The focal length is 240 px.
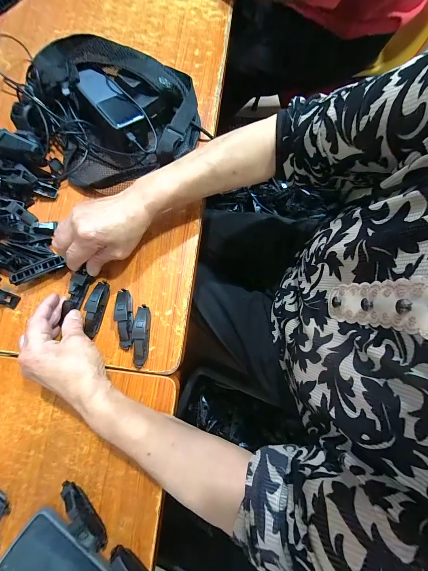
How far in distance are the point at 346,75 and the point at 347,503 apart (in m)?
0.929

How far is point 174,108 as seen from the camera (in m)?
0.389

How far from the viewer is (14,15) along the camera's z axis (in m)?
0.476

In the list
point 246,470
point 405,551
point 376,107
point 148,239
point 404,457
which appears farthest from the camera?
point 148,239

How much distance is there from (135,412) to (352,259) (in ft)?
0.929

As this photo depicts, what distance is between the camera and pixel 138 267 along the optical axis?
1.163 feet

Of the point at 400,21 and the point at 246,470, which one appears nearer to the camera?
the point at 246,470

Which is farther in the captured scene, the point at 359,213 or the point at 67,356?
the point at 67,356

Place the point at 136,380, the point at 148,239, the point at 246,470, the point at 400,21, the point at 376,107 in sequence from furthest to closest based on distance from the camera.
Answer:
the point at 400,21, the point at 148,239, the point at 136,380, the point at 246,470, the point at 376,107

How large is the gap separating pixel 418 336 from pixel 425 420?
0.054m

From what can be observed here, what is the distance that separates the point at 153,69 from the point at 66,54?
0.154 meters

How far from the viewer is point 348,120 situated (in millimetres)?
231

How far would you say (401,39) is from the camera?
0.606 m

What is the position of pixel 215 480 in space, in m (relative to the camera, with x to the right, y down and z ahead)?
(0.002, 0.200, 0.247)

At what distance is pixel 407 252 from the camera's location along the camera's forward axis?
18.7cm

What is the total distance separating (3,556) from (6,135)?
0.550 meters

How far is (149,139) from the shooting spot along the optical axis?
0.399m

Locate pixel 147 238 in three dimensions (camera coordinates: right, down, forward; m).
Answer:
(-0.100, -0.071, 0.361)

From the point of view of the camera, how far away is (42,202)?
1.255ft

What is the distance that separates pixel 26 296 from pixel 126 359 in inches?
6.98

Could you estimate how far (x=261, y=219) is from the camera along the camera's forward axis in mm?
481

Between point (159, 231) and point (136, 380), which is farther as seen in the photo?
point (159, 231)

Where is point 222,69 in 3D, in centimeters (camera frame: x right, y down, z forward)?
(1.6, -38.8, 43.4)
